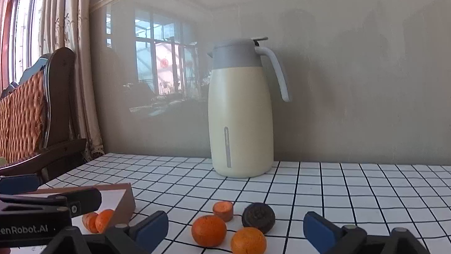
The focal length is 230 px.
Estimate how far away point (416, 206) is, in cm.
28.7
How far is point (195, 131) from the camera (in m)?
0.615
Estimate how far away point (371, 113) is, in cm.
46.4
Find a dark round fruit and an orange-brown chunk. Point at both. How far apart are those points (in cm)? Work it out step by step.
Dark round fruit: pixel (259, 217), depth ≈ 28.4 cm
Orange-brown chunk: pixel (223, 211), depth ≈ 30.8 cm
Offset across the image ≈ 4.6 cm
Depth offset = 30.8 − 28.4 = 2.4 cm
Straight-line distance = √(offset across the image² + depth offset²) = √(4.6² + 2.4²) = 5.2 cm
